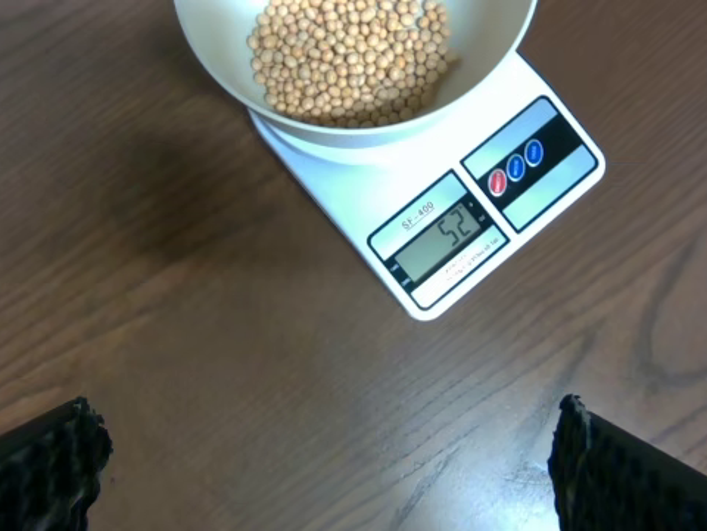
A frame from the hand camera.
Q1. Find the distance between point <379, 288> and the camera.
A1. About 302 mm from the camera.

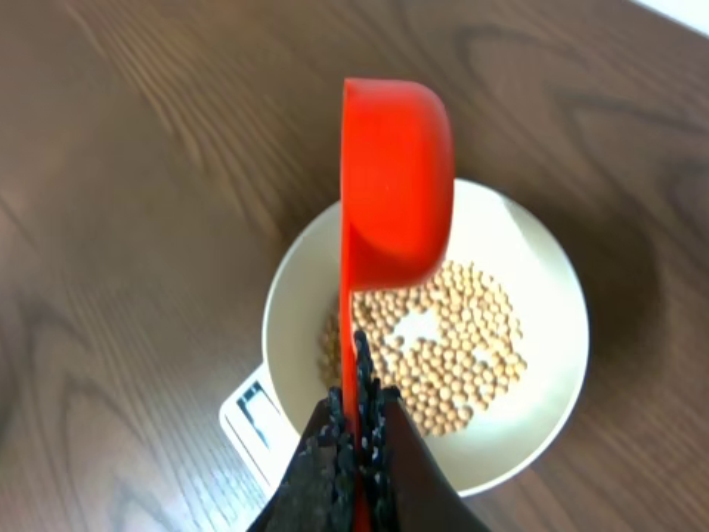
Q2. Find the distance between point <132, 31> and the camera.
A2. About 530 mm from the camera.

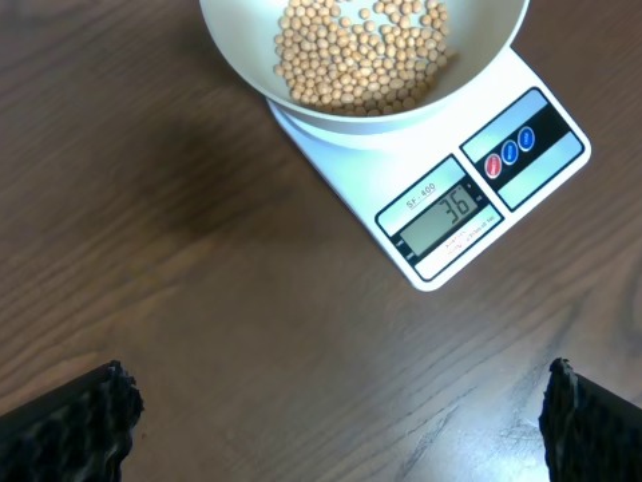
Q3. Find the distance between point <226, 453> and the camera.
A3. About 291 mm from the camera.

